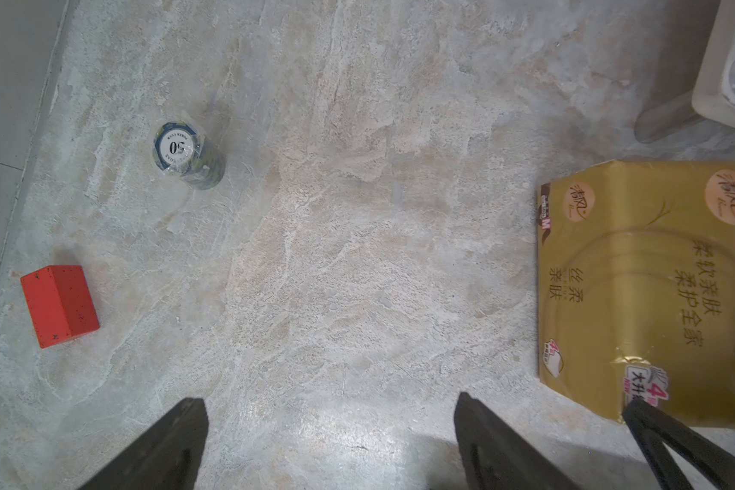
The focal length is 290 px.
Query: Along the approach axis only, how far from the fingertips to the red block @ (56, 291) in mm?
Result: 128
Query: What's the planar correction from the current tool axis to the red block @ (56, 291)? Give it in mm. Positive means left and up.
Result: (+222, -47)
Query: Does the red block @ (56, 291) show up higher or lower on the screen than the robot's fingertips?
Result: higher
